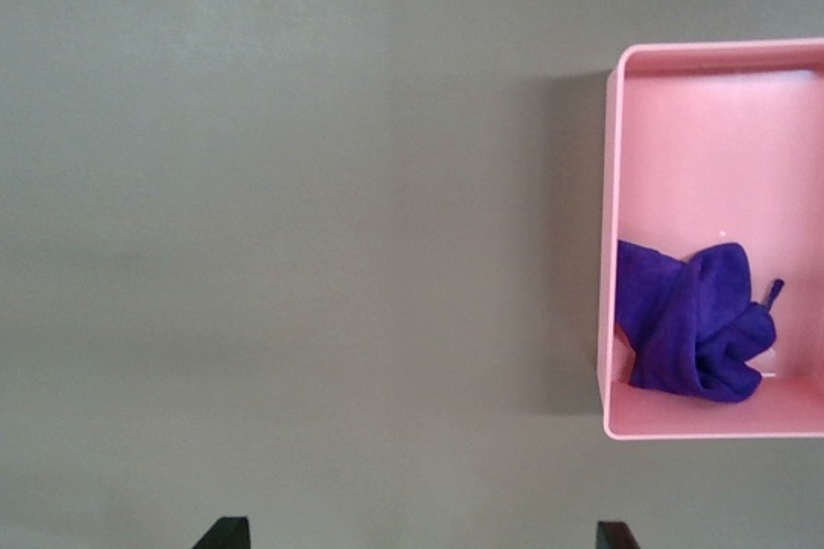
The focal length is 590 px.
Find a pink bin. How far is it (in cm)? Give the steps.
Location: (795, 149)
Opposite edges: (773, 41), (773, 436)
Apparent size = 436 − 41 = 395 px
Actual size ≈ 32.4 cm
Depth = focal length × actual size / apparent size = 590 × 32.4 / 395 = 48.4 cm
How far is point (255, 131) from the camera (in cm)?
54.2
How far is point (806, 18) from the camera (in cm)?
49.2
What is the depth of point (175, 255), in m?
0.59
